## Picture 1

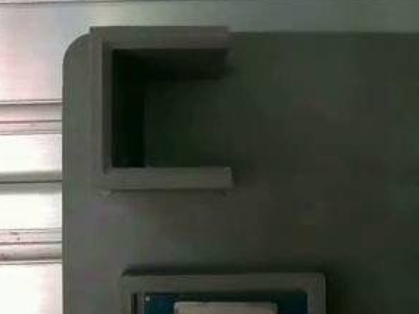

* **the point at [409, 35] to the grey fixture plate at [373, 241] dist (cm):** 6
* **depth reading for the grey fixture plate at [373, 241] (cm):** 17
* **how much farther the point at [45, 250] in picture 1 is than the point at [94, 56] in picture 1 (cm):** 4
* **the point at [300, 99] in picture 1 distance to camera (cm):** 17
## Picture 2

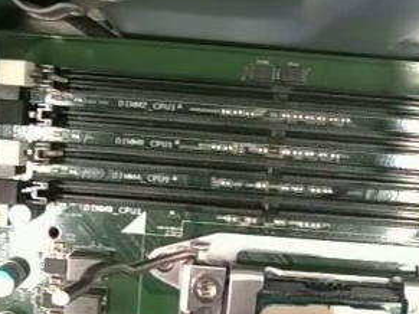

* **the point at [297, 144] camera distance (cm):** 16
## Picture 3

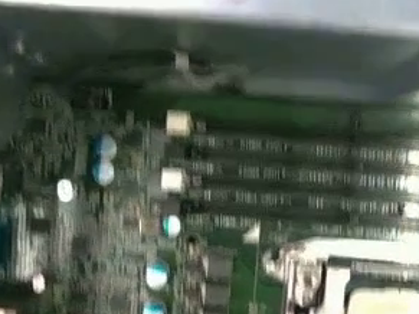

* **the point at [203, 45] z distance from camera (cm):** 17
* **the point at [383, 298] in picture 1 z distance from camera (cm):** 17
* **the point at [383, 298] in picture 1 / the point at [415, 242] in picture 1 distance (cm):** 2
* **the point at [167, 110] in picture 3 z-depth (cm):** 22
